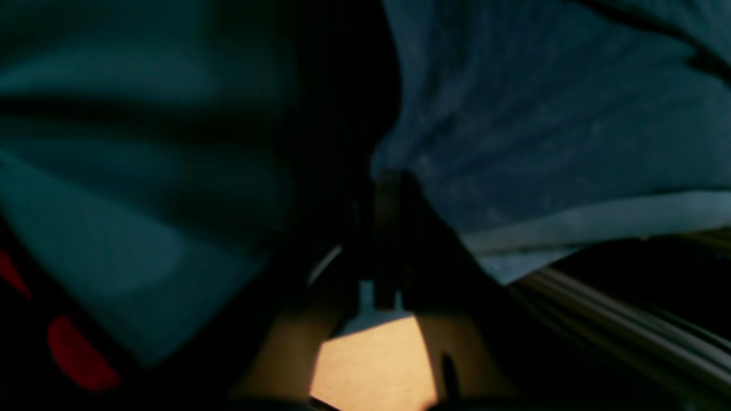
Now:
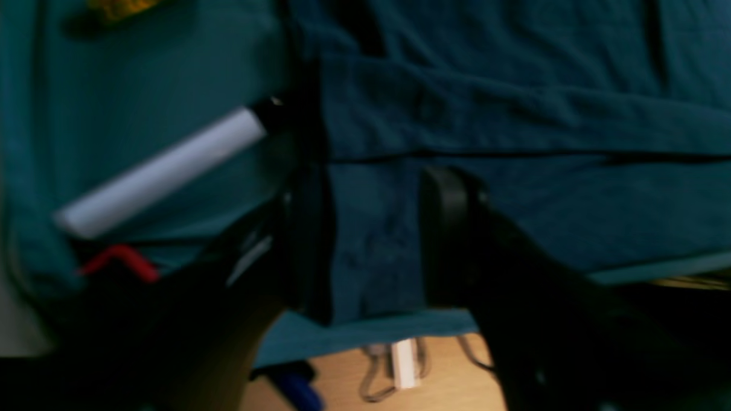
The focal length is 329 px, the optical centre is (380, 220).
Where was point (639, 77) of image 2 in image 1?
out of view
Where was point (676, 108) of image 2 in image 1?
out of view
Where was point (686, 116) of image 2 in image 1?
out of view
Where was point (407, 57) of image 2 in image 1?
out of view
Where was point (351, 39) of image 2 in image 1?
out of view
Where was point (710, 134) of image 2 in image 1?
out of view
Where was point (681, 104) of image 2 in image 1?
out of view
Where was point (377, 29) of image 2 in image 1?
out of view
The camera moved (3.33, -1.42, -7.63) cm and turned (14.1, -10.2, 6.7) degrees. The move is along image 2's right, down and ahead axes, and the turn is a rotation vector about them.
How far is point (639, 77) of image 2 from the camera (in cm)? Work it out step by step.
In image 1: out of view, so can't triangulate
Depth ~ 25.0 cm
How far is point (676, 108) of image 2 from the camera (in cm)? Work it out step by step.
In image 1: out of view, so can't triangulate
Depth ~ 25.3 cm
